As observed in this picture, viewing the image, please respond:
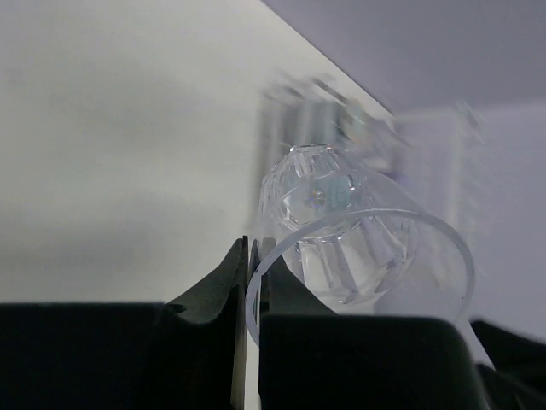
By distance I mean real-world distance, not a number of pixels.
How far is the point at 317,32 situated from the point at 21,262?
0.56 meters

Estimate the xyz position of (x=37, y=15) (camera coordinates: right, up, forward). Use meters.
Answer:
(-0.222, 0.182, 0.314)

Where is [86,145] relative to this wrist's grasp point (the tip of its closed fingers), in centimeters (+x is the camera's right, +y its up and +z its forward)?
(-19.0, 8.3, 20.2)

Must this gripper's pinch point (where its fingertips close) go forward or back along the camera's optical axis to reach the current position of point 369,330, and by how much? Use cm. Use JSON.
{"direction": "back", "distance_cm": 11.6}

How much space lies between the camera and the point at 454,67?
642mm

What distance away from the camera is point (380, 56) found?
2.122 ft

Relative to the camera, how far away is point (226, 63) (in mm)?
479

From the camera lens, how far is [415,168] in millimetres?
930

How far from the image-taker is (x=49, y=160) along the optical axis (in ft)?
1.07

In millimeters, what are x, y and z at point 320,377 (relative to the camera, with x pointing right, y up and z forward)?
(4, -15, 30)

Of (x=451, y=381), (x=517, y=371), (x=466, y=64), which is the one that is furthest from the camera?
(x=466, y=64)

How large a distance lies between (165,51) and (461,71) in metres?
0.56

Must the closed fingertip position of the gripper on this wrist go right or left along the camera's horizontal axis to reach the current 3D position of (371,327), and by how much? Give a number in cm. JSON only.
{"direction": "right", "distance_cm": 1.6}

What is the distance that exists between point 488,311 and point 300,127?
0.62 m

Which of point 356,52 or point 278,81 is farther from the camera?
point 356,52

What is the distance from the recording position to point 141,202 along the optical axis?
1.308ft

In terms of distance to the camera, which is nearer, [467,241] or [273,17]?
[273,17]

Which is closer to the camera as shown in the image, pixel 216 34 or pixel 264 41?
pixel 216 34

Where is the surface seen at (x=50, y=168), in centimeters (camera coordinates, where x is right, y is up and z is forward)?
(-22.0, 3.8, 32.8)

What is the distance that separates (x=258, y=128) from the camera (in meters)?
0.53

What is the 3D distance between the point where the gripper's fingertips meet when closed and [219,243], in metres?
0.35

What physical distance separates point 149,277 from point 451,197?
770mm

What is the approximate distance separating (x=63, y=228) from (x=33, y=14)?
0.675 ft

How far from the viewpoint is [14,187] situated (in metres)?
0.31

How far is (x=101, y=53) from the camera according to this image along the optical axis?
356 millimetres

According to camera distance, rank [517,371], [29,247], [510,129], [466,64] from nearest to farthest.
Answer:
[29,247] → [517,371] → [466,64] → [510,129]

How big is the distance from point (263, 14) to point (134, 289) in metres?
0.45
